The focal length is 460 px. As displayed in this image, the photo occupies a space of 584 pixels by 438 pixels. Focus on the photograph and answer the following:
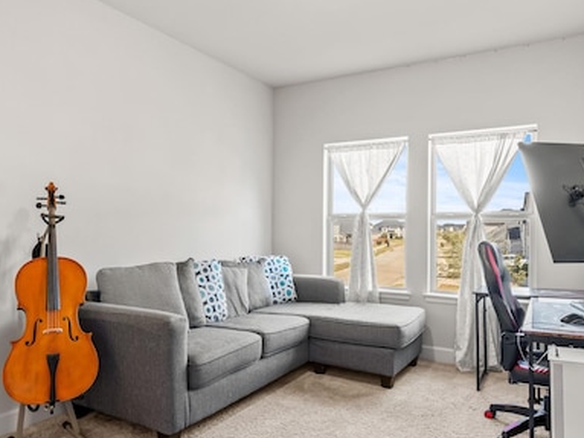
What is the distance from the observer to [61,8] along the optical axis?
9.75ft

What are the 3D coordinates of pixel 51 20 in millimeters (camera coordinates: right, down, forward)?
(-1493, -1225, 2910)

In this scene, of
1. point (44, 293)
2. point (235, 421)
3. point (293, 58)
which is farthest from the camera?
point (293, 58)

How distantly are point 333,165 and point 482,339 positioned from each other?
2179mm

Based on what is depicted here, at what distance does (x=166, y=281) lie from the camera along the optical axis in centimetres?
315

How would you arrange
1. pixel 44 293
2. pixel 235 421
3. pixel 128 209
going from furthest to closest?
1. pixel 128 209
2. pixel 235 421
3. pixel 44 293

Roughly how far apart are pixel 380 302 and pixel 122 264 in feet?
7.69

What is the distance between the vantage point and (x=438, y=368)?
12.5 ft

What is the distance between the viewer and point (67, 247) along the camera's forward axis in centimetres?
293

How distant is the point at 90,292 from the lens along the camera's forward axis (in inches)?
117

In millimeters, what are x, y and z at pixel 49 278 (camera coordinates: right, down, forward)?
(-1201, 298, 2281)

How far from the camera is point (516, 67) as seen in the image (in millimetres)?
3838

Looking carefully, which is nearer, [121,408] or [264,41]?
[121,408]

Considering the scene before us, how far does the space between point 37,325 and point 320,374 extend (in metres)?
2.18

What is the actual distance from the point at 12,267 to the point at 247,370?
4.96ft

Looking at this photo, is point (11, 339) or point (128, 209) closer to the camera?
point (11, 339)

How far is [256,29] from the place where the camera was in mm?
3585

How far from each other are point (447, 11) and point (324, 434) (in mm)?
2902

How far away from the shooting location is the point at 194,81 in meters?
3.99

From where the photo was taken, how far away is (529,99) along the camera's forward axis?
378 centimetres

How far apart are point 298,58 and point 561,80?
85.8 inches

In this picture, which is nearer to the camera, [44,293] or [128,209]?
[44,293]

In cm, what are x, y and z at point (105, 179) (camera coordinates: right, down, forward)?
(-129, -27, 320)
